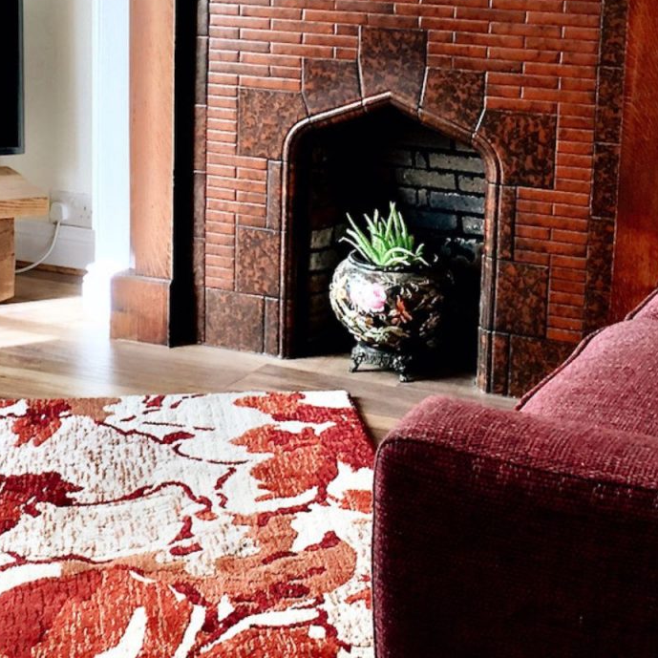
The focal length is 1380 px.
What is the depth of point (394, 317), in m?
3.387
